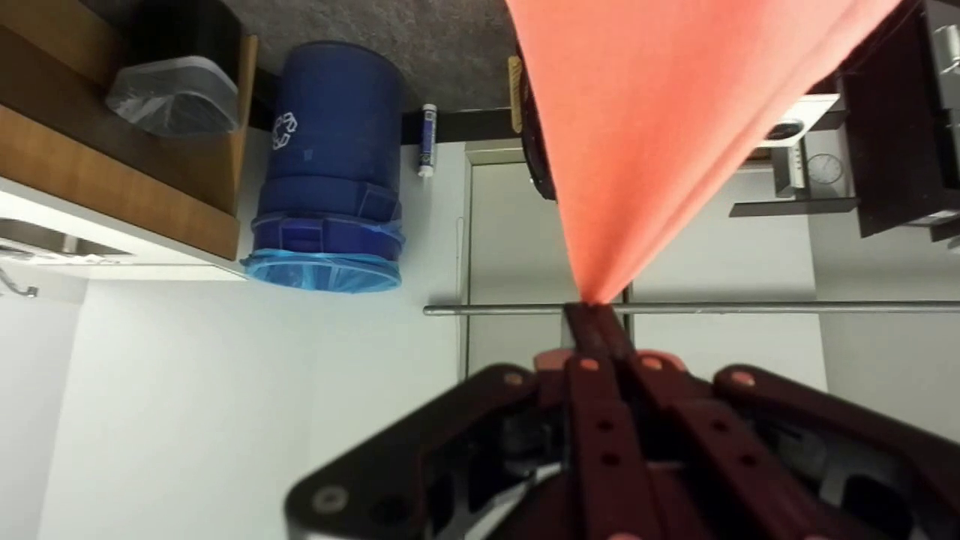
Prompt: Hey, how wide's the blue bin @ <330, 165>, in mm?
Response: 526 mm.

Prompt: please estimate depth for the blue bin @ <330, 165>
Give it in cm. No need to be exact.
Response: 215 cm.

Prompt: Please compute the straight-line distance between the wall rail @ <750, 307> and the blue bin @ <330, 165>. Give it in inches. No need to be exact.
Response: 69 in.

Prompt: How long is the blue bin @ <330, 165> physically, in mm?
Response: 1031 mm.

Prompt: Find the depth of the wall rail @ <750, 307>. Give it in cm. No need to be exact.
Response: 219 cm.

